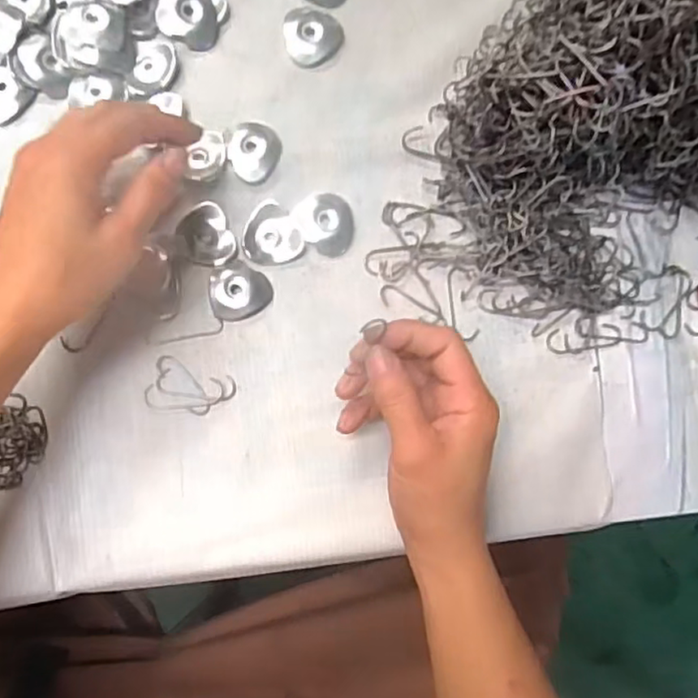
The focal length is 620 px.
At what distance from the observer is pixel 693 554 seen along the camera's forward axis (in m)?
1.207

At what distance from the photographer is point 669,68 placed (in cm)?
33.4

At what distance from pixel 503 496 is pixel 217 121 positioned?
0.926 ft

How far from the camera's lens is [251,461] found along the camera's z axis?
35.1 centimetres

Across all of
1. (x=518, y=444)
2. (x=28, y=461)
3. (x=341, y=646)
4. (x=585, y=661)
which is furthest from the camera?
(x=585, y=661)

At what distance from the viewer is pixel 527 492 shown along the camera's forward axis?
0.371m

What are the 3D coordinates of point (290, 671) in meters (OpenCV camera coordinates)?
(-0.044, 0.237, 0.427)

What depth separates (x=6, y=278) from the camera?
0.881ft

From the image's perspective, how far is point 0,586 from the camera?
12.55 inches

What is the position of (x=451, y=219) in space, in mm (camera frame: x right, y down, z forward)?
(58, -74, 393)

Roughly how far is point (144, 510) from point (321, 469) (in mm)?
105

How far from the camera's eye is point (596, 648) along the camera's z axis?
3.723 feet

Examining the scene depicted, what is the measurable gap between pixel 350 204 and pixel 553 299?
133mm

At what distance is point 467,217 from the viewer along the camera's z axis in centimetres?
39.3

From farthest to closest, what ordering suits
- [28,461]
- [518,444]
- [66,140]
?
[518,444]
[28,461]
[66,140]

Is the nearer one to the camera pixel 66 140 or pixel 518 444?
pixel 66 140

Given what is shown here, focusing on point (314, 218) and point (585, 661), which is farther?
point (585, 661)

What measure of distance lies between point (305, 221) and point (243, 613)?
0.300 metres

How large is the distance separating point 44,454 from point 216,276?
14.4 cm

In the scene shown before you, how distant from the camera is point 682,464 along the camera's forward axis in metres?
0.387

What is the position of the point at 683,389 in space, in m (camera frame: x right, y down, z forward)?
(0.197, 0.028, 0.397)

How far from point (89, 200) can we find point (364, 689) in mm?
364
